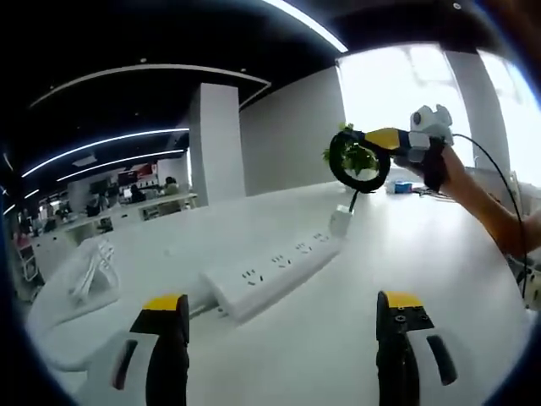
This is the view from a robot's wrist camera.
**Question:** what is distance of the long white power strip near <272, 271> to the camera
[A] 0.339 m
[B] 0.563 m
[C] 0.205 m
**Answer:** C

**Question:** How much distance separates the camera from the point at <272, 352>?
[A] 0.067 m
[B] 0.117 m
**Answer:** B

**Question:** Let me know the depth of the desk near <338, 338>.
[A] 0.057 m
[B] 0.012 m
[C] 0.026 m
[D] 0.124 m
**Answer:** D

**Question:** I want to know how far the point at <287, 165> is from the camera.
[A] 4.511 m
[B] 2.895 m
**Answer:** B

**Question:** Work out how far the point at <396, 125> is from the camera's viewpoint.
[A] 1.658 m
[B] 0.937 m
[C] 2.935 m
[D] 5.195 m
**Answer:** A

**Question:** Which one is more distant from the lens: the point at <297, 156> or the point at <294, 200>?
[A] the point at <294, 200>
[B] the point at <297, 156>
**Answer:** B

**Question:** between the point at <161, 255> and the point at <195, 190> which is further from camera
[A] the point at <195, 190>
[B] the point at <161, 255>
**Answer:** A

**Question:** Taking depth into account, what's the distance between the long white power strip near <272, 271> and the desk near <338, 338>?
[A] 0.162 m
[B] 0.110 m
[C] 0.051 m
[D] 0.075 m
**Answer:** B

